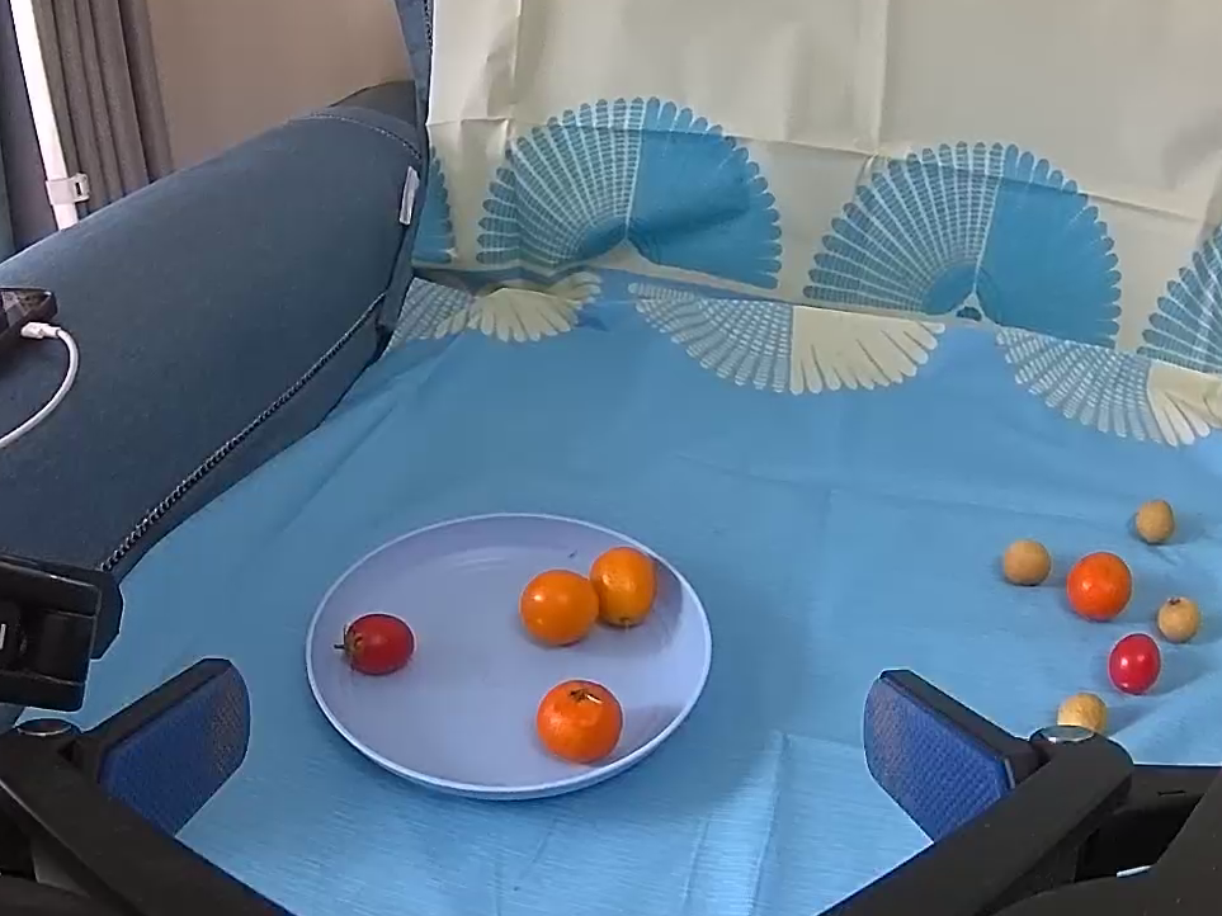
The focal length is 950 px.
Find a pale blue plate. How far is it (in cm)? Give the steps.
Pixel: (440, 741)
Edges: (306, 657), (711, 657)
Size in the image = 711 - 306 = 405 px
True size ≈ 18.9 cm
Distance = focal length * true size / size in the image = 950 * 18.9 / 405 = 44.3 cm
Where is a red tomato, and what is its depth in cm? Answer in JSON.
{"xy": [380, 641], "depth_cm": 43.6}
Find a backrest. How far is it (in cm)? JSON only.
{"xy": [949, 19], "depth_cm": 63.5}
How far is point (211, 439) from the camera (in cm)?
55.5
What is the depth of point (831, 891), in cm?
33.8
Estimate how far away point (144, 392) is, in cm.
49.3
